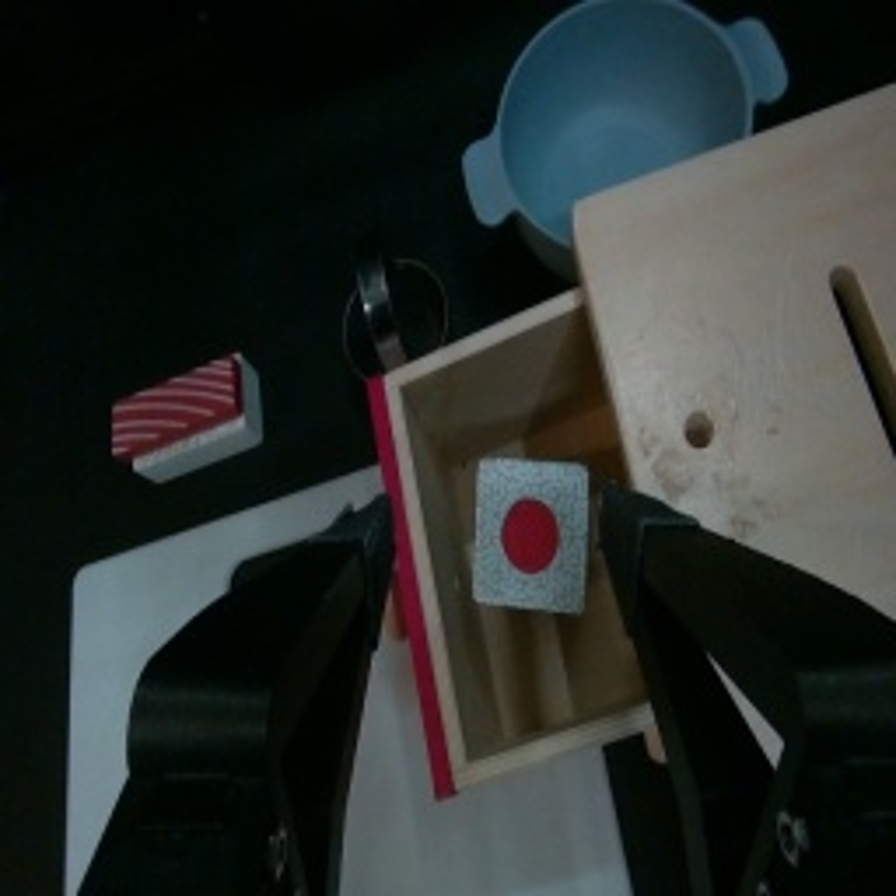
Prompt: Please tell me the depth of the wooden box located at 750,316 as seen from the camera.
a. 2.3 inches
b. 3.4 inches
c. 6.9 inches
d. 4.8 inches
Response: c

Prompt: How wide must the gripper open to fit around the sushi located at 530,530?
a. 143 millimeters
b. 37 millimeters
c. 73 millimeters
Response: b

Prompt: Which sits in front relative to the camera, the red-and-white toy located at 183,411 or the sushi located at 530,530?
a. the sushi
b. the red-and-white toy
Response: a

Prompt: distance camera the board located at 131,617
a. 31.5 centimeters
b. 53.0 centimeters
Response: a

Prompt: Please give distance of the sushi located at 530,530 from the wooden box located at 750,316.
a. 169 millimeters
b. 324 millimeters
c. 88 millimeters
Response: c

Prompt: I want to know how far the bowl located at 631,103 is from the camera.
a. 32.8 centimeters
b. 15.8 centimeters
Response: a

